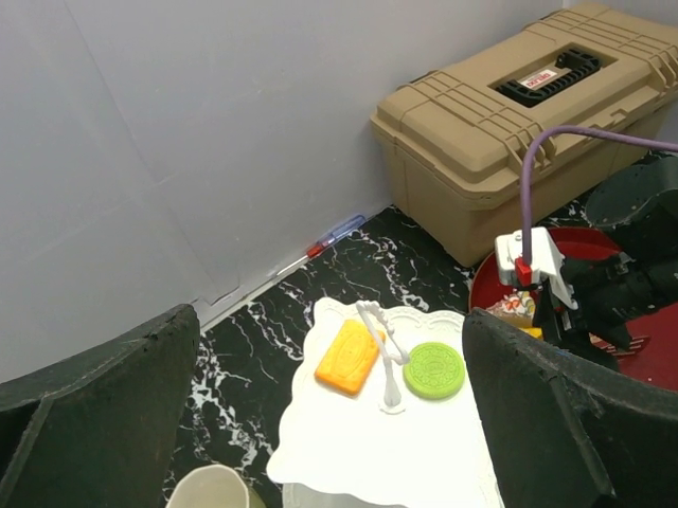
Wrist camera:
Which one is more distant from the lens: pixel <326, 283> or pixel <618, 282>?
Pixel <326, 283>
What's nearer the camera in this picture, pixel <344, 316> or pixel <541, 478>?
Pixel <541, 478>
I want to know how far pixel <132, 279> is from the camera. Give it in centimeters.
61.9 cm
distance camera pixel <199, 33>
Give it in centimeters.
50.7 cm
